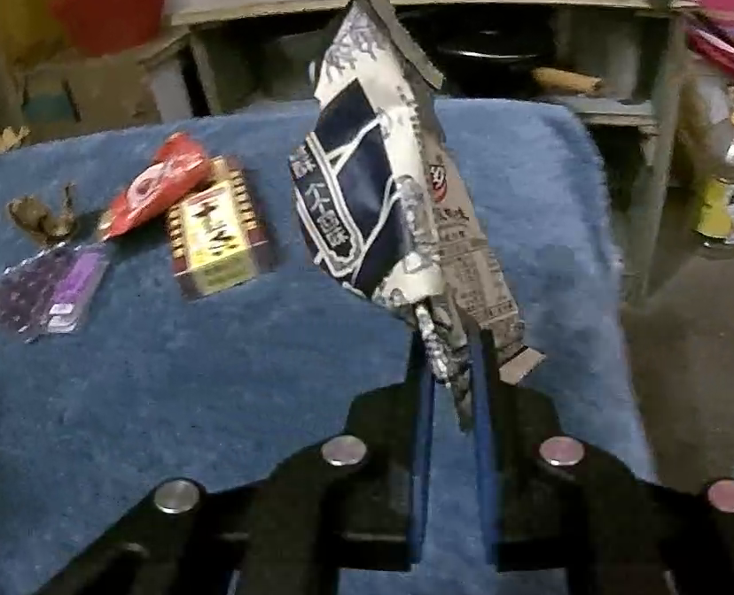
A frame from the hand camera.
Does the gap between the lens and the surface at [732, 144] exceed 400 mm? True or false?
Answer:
true
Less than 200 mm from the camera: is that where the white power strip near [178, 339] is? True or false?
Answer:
No white power strip in view, so I can't say.
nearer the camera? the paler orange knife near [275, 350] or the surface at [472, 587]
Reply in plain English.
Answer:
This photo doesn't show any paler orange knife.
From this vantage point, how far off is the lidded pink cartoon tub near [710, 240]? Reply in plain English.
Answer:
I can't tell, because I don't see any lidded pink cartoon tub.
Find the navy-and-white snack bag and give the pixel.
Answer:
[379, 189]
